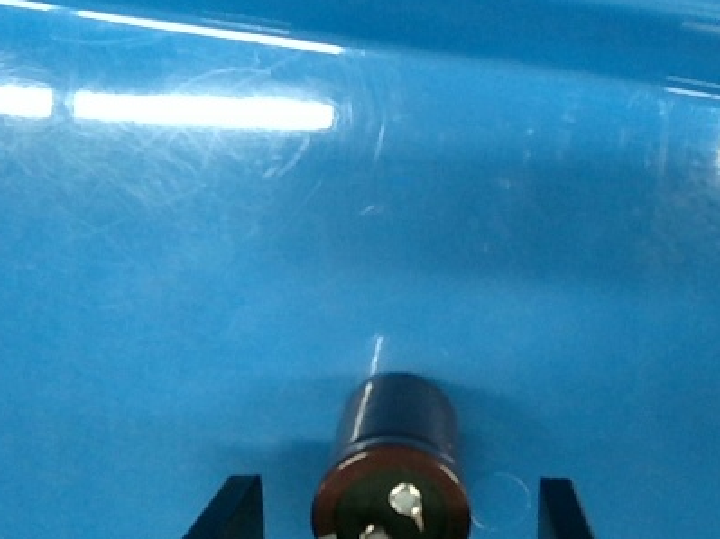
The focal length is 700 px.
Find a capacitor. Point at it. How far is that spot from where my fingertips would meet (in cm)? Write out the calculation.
Where the fingertips would meet: at (398, 535), depth ≈ 16.4 cm
Capacitor: at (390, 482), depth ≈ 13.1 cm
Ahead = object depth − fingertip depth = 13.1 − 16.4 = -3.3 cm
Right of the fingertips ≈ 0.1 cm
Down from the fingertips ≈ -2.3 cm
Distance = √(ahead² + right² + down²) = √((-3.3)² + 0.1² + (-2.3)²) = 4.0 cm
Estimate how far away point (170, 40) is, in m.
0.162
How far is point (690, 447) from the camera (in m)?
0.182
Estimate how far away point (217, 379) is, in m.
0.175
